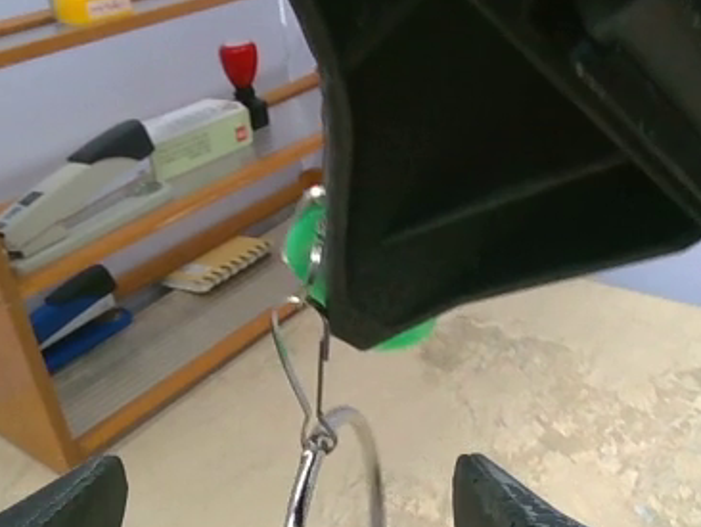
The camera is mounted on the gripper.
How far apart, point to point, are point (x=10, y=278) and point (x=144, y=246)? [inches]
12.5
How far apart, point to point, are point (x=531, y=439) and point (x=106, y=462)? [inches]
17.2
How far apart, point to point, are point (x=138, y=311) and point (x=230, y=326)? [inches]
4.3
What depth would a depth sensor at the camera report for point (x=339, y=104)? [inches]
4.1
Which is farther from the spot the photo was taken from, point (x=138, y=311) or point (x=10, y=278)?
point (x=138, y=311)
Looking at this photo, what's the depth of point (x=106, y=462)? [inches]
5.1
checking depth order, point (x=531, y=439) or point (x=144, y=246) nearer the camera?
point (x=531, y=439)
